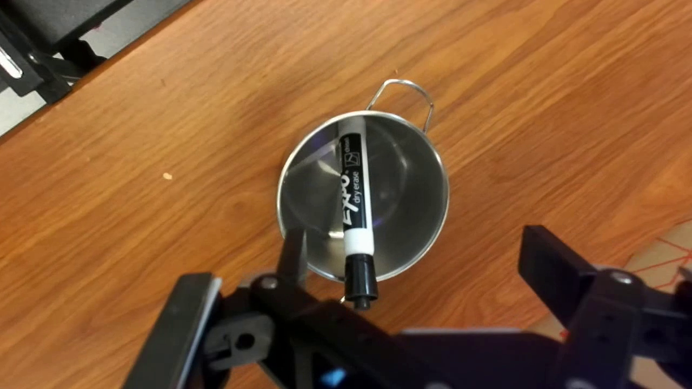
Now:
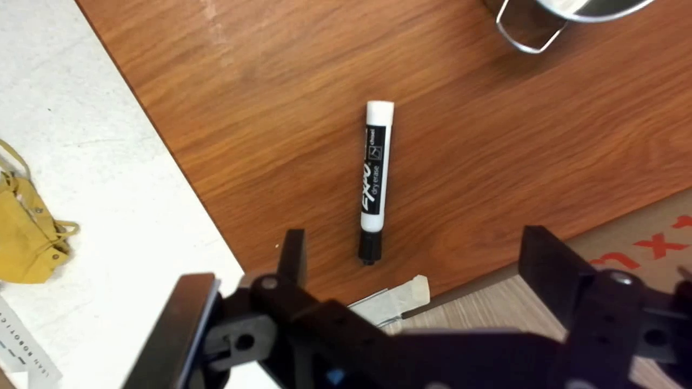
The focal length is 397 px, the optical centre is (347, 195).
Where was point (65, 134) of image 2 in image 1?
out of view
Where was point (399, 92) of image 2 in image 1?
hidden
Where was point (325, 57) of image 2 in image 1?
[156, 296]
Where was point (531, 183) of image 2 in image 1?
hidden
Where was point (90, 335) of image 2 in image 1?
out of view
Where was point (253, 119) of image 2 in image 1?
[95, 363]
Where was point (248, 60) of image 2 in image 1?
[77, 313]
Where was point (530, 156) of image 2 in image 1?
hidden
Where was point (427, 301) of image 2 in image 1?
out of view
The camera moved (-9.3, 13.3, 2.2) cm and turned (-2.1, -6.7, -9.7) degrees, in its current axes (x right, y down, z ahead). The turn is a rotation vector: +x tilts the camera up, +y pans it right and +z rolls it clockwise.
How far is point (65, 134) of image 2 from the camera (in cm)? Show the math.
In image 1: out of view, so can't triangulate
Depth ≈ 101.5 cm
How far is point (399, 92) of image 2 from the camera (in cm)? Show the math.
In image 1: hidden, so can't triangulate
Depth ≈ 27.4 cm
